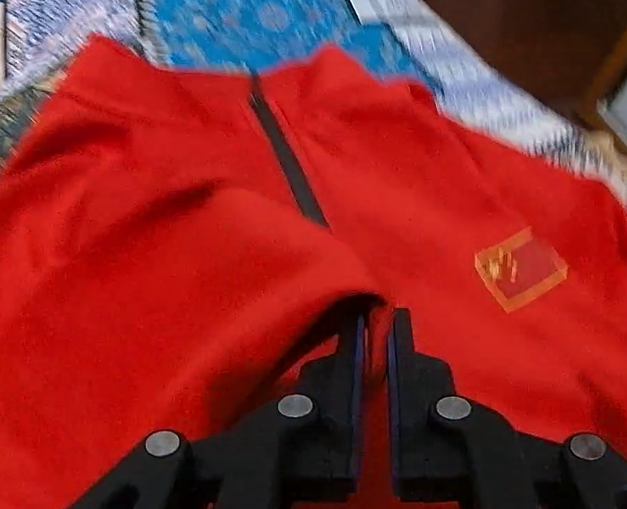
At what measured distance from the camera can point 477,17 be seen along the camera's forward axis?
1.29m

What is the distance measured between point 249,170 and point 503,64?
1.25 m

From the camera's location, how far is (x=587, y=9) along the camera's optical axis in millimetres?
1334

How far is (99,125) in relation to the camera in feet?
0.74

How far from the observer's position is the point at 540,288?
239mm

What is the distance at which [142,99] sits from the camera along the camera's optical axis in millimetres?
240

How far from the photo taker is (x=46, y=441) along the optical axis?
0.15m

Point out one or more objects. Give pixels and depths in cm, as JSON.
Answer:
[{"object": "red sleeve", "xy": [126, 281], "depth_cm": 19.1}]

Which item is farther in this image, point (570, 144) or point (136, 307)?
point (570, 144)

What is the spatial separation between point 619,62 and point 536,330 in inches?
41.25

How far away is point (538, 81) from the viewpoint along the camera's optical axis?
45.50 inches

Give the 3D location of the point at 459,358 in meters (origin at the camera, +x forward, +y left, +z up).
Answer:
(0.206, -0.073, -0.054)

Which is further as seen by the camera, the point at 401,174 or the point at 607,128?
the point at 607,128

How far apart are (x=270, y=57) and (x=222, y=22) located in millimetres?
64

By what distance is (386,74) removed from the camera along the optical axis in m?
0.38

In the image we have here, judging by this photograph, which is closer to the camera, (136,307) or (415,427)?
(415,427)

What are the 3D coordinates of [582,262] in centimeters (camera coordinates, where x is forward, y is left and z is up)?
(25.0, -18.0, -0.9)

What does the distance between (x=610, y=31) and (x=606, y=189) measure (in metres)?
1.65
